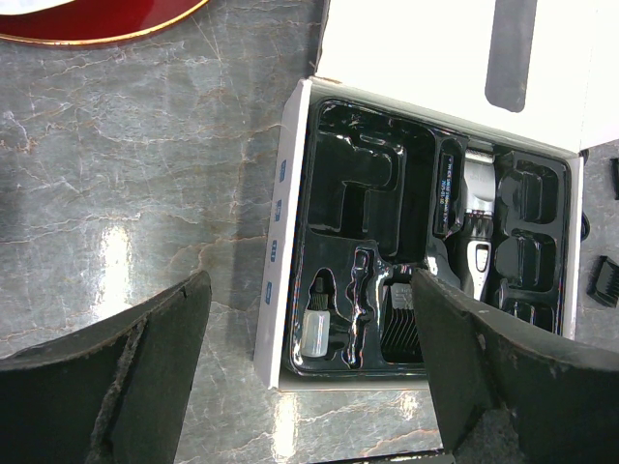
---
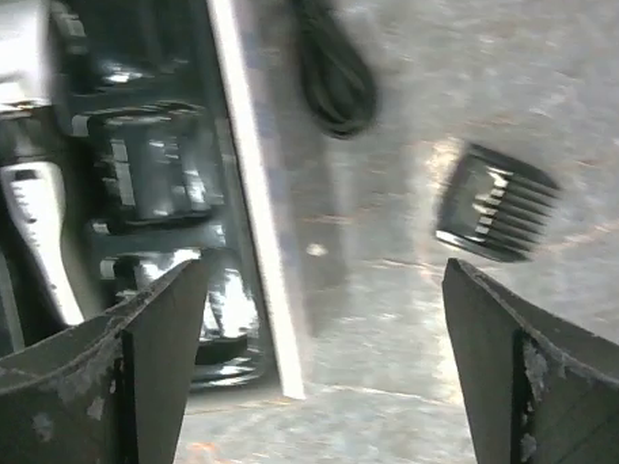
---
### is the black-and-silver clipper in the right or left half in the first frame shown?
right

